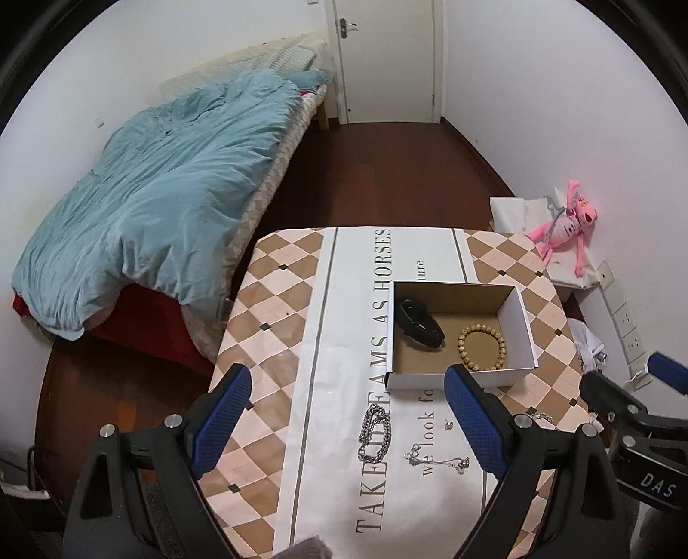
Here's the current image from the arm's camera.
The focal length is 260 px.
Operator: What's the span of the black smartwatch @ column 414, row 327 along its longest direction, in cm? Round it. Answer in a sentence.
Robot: The object referred to as the black smartwatch @ column 414, row 327 is roughly 8 centimetres long.
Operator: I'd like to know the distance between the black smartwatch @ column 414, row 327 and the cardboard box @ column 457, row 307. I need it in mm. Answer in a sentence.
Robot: The black smartwatch @ column 414, row 327 and the cardboard box @ column 457, row 307 are 86 millimetres apart.
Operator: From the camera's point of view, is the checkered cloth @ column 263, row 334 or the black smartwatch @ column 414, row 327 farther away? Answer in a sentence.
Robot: When the black smartwatch @ column 414, row 327 and the checkered cloth @ column 263, row 334 are compared by camera distance, the farther is the checkered cloth.
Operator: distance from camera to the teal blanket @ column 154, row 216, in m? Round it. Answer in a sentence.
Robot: The teal blanket @ column 154, row 216 has a depth from the camera of 0.35 metres.
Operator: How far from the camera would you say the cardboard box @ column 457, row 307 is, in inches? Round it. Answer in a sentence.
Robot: In this image, the depth of the cardboard box @ column 457, row 307 is roughly 14 inches.
